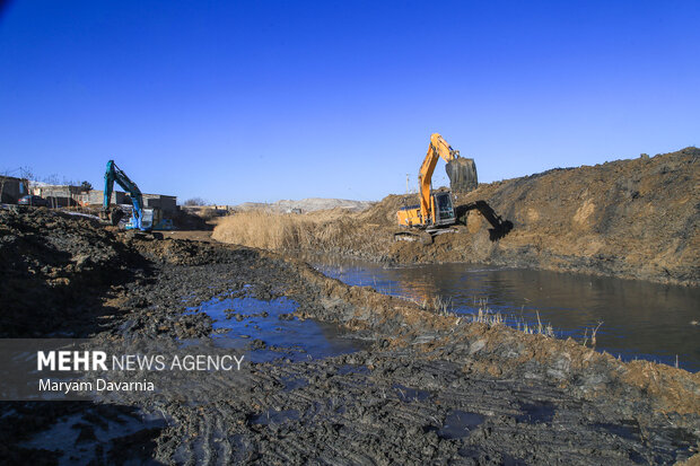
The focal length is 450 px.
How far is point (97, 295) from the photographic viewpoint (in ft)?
35.4

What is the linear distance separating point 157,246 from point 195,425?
1524 centimetres

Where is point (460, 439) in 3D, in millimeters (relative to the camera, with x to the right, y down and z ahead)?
(1010, 1896, 4102)

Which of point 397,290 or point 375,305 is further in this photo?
point 397,290

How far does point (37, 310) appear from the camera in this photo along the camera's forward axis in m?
8.51

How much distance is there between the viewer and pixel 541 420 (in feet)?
14.7

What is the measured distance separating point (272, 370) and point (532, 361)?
342cm

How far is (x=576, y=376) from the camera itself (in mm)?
5340

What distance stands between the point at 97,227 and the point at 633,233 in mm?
20757

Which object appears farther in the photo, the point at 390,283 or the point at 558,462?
the point at 390,283

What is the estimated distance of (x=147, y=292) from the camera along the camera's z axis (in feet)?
37.9

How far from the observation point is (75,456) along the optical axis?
3.92 meters

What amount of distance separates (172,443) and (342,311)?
5553 millimetres

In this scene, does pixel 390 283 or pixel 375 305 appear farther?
pixel 390 283

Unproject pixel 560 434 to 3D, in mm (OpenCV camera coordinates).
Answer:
(1962, 1883, 4164)

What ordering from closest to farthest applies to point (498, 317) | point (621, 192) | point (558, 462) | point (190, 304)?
point (558, 462)
point (498, 317)
point (190, 304)
point (621, 192)

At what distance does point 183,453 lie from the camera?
397 cm

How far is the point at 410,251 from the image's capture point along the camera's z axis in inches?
811

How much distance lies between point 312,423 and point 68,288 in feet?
26.8

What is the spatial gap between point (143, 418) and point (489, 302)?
8.20 metres

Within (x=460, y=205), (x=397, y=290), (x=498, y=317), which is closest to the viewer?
(x=498, y=317)

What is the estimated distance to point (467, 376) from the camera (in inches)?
221

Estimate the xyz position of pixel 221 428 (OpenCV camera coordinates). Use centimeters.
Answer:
(-126, 192, 440)
